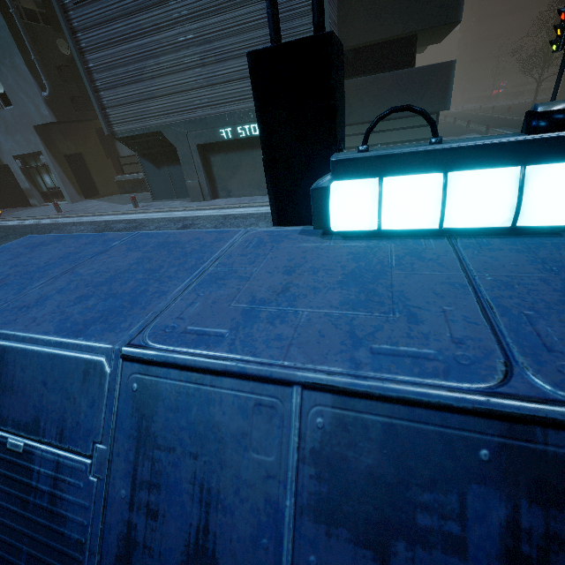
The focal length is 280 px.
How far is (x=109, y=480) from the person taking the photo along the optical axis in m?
0.97

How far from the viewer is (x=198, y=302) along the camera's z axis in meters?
1.21

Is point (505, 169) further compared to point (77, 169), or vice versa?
point (77, 169)

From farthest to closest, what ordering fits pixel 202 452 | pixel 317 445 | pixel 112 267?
pixel 112 267, pixel 202 452, pixel 317 445

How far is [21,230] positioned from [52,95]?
715 centimetres

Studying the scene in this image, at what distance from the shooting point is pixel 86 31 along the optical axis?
9.95m

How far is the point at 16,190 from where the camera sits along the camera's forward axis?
56.9ft

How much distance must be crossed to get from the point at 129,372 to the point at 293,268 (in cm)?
79

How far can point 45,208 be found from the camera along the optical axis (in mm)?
16234

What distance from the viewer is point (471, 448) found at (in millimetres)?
656

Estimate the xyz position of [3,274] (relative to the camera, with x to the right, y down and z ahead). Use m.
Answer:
(-1.82, -0.05, 1.84)

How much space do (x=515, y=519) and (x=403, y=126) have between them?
13709 mm

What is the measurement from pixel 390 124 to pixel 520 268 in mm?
12910

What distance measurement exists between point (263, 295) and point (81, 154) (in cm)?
2127

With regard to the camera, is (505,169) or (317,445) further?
(505,169)

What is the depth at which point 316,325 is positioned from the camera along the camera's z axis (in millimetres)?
970

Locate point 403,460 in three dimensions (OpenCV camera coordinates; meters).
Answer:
(0.30, 0.44, 0.70)

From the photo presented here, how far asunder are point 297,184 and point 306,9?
9.00 metres

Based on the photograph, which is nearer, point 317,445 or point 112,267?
point 317,445

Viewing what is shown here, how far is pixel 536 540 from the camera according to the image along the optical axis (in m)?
0.60

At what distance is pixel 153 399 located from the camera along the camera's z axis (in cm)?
95

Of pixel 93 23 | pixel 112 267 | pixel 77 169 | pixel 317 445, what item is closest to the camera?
pixel 317 445

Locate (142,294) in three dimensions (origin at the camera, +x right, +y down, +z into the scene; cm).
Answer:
(-66, 6, 134)
